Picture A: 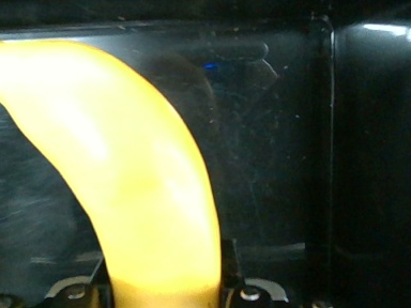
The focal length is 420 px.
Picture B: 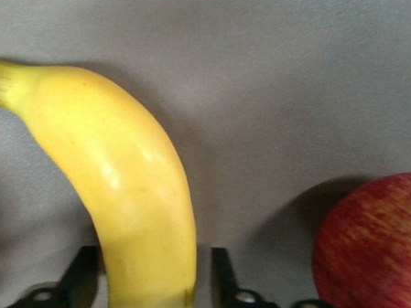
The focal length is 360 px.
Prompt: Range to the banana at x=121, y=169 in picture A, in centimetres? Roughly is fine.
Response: Approx. 11 centimeters.

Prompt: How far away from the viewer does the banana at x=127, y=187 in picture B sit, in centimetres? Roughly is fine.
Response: Approx. 12 centimeters.

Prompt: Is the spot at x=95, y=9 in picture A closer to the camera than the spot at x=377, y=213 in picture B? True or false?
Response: False.

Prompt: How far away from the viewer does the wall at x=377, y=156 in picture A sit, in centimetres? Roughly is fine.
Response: Approx. 20 centimeters.

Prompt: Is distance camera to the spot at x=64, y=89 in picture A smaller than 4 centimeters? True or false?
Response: False.

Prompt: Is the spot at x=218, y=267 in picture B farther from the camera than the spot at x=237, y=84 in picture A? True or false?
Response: False.

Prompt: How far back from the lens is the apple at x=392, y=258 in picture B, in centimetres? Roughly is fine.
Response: Approx. 11 centimeters.

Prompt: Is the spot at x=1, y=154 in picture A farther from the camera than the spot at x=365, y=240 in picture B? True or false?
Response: True.

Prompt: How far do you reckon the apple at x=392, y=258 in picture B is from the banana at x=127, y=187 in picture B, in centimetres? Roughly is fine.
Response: Approx. 9 centimeters.

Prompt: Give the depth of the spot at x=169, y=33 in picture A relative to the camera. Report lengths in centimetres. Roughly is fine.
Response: Approx. 23 centimeters.

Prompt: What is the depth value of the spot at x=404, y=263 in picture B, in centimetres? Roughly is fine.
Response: Approx. 11 centimeters.

